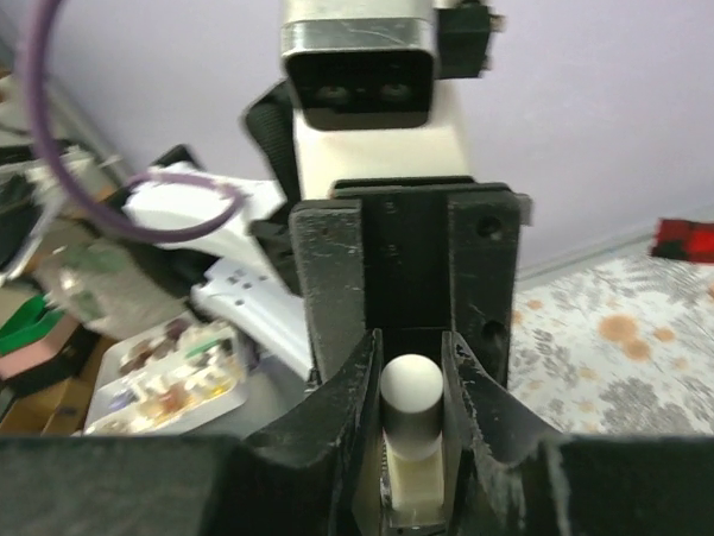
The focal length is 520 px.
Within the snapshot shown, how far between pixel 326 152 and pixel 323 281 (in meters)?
0.044

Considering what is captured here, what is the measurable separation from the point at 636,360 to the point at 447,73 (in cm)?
54.5

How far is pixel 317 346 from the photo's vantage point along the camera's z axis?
0.531 ft

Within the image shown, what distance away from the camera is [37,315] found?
2.312 metres

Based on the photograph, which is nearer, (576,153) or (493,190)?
(493,190)

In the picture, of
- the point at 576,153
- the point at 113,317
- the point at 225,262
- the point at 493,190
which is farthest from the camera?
the point at 113,317

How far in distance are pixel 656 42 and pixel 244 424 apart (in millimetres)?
767

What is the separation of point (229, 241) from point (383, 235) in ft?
0.764

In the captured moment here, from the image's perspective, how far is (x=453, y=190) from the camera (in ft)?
0.523

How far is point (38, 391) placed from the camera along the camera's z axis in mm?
2217

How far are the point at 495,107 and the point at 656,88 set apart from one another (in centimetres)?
21.7

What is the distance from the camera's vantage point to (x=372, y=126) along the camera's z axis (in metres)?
0.167

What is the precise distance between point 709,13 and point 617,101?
0.463ft

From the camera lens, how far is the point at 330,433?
0.077 metres

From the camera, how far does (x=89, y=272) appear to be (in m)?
0.934

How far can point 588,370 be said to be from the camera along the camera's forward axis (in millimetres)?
590

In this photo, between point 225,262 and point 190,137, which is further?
point 190,137

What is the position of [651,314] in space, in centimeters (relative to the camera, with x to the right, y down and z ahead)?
(37.1, 5.8, 60.7)

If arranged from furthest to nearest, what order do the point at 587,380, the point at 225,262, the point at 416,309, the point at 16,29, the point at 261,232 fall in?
the point at 16,29
the point at 587,380
the point at 225,262
the point at 261,232
the point at 416,309

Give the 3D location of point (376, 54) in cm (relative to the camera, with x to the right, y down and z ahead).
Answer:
(0.5, -5.6, 13.5)

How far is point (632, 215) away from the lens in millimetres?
765

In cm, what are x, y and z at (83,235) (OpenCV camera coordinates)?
(-40.1, -4.7, 80.8)
